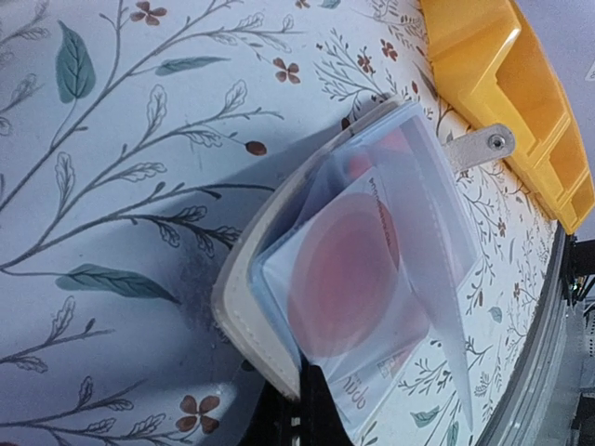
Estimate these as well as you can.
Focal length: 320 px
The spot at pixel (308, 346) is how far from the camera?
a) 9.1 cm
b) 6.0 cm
a
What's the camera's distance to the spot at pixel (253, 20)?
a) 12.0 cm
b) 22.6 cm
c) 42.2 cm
a
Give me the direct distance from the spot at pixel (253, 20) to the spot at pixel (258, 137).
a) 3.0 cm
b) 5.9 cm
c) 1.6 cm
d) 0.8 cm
b
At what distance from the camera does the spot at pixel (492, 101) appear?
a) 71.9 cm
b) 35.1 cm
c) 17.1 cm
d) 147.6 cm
c
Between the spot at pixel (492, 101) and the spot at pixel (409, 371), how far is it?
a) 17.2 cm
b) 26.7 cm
a
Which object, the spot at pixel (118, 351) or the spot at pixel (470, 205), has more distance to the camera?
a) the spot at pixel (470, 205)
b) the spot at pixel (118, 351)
a
